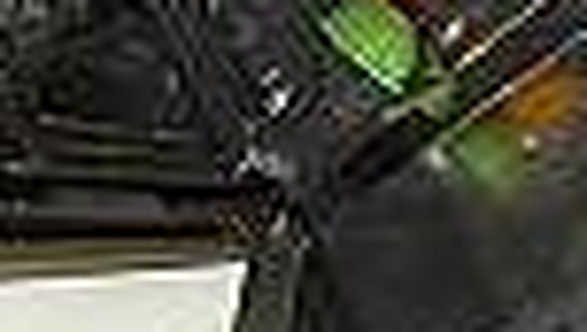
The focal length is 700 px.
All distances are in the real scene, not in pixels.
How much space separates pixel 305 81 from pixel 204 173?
20.7cm

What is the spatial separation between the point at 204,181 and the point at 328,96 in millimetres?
208

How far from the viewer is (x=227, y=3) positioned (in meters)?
0.929

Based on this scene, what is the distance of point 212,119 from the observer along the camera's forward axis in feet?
2.608

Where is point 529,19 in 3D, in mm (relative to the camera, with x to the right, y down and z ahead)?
(204, -126, 641)

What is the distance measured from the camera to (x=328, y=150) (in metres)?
0.834

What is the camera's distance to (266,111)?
88.1 centimetres

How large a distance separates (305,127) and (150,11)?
0.225 meters

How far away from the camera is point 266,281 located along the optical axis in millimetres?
712

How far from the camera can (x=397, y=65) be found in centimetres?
71.1

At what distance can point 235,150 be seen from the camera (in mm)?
802

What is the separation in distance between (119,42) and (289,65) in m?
0.223

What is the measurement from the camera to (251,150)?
81.5 centimetres

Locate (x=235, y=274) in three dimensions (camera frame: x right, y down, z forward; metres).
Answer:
(-0.067, 0.126, 0.800)

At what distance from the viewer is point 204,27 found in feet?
2.741

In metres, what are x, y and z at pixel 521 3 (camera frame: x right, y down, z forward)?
(0.200, -0.142, 0.651)
